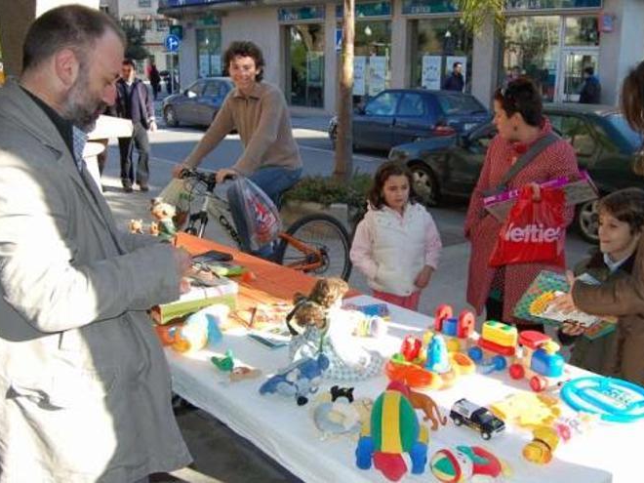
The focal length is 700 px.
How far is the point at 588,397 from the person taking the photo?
2.09 m

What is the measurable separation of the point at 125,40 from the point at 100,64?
0.11 m

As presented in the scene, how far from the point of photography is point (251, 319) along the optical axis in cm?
292

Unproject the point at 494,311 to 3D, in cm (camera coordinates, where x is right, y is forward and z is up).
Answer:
(94, 376, -38)

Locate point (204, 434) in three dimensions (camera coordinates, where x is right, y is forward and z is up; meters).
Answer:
(-0.61, 3.66, -1.00)

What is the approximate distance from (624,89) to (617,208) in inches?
22.0

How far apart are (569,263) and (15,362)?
5975mm

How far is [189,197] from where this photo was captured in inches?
201

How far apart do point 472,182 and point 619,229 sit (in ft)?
21.4

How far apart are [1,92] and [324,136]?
57.1 feet

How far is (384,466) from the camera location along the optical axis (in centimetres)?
172

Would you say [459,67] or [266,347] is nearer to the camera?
[266,347]

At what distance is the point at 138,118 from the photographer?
34.1 feet

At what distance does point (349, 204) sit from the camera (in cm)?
789

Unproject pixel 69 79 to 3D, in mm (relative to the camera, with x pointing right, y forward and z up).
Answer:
(-603, 1716, 388)

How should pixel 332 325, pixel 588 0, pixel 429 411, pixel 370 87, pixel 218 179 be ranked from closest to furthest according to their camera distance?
pixel 429 411 → pixel 332 325 → pixel 218 179 → pixel 588 0 → pixel 370 87

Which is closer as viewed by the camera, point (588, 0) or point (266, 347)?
point (266, 347)

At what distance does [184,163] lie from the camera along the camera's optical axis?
17.2 feet

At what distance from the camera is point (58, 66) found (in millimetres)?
1698

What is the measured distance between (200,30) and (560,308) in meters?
31.4

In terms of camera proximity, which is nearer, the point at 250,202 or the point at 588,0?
the point at 250,202

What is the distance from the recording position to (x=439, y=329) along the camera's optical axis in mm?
2724

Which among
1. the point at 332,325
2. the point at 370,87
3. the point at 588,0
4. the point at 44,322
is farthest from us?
the point at 370,87
